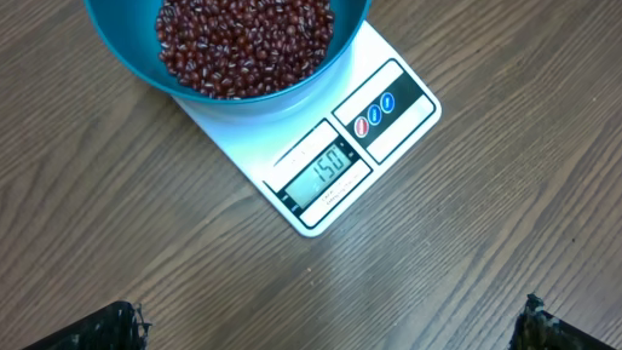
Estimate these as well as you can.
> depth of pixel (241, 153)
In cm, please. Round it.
That's 30 cm.
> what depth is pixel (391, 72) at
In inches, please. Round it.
Close to 12 in.
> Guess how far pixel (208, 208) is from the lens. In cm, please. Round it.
Maybe 31 cm.
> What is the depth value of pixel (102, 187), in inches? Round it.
Depth: 12 in.
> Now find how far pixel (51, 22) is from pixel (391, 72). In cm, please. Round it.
approx 28 cm
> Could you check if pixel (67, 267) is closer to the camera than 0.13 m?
No
